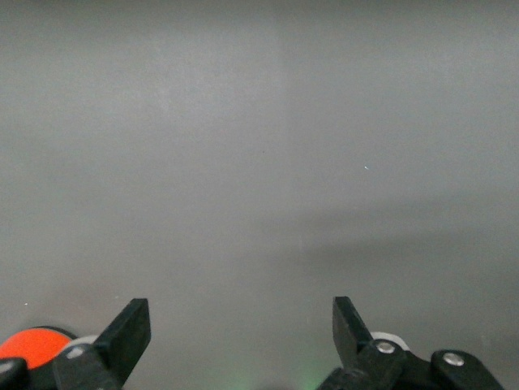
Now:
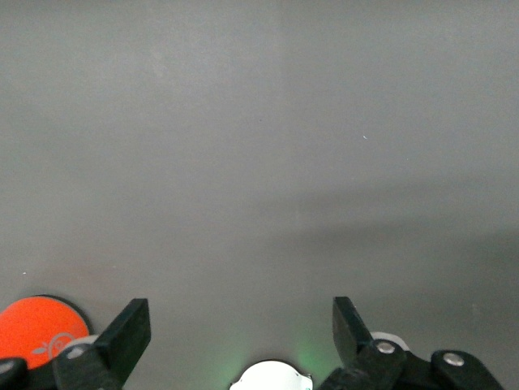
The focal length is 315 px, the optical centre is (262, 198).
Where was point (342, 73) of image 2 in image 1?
[343, 106]
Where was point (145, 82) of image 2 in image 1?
[152, 116]
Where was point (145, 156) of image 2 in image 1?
[150, 187]
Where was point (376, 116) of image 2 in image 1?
[377, 147]
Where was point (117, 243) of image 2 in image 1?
[121, 273]
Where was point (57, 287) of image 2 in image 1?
[59, 318]
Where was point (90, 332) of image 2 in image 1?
hidden
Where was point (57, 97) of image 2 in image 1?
[66, 131]
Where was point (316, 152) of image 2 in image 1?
[319, 182]
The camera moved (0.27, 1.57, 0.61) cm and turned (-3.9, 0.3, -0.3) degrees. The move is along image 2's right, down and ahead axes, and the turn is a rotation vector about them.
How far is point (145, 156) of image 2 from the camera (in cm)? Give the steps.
In image 1: (150, 187)
Lens distortion: small
Without the rotation = (150, 187) rotated by (3.9, -0.3, 0.3) degrees = (148, 165)
Parallax in y = 165 − 156 = 9 px, too small to triangulate
Depth ≈ 57.8 cm
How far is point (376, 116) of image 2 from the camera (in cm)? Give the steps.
In image 1: (377, 147)
Lens distortion: small
Without the rotation = (377, 147) rotated by (3.9, -0.3, 0.3) degrees = (377, 125)
Parallax in y = 125 − 116 = 9 px, too small to triangulate
Depth ≈ 56.2 cm
